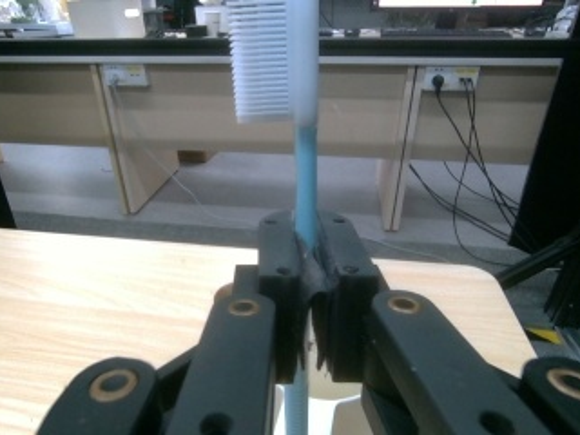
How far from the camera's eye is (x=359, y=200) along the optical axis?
5.958 feet

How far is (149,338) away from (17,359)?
106 millimetres

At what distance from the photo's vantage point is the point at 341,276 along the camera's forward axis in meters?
0.08

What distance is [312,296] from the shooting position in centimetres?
8.3

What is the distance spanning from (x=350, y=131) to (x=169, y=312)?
1.16 m

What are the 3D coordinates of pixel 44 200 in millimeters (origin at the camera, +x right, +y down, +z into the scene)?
(-1188, -83, 1828)

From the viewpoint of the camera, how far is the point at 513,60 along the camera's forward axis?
973 millimetres

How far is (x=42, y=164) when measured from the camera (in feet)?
7.22

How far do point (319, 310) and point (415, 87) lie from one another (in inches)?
53.40

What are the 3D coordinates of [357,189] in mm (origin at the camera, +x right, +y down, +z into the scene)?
(322, -134, 1910)

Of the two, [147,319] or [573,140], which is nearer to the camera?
[147,319]

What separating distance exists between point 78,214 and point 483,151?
1.64m

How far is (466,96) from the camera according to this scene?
1285mm

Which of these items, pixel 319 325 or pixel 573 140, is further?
pixel 573 140

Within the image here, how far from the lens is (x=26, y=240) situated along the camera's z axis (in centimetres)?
45.3

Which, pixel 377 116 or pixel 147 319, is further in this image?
pixel 377 116

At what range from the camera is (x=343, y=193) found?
187.3cm
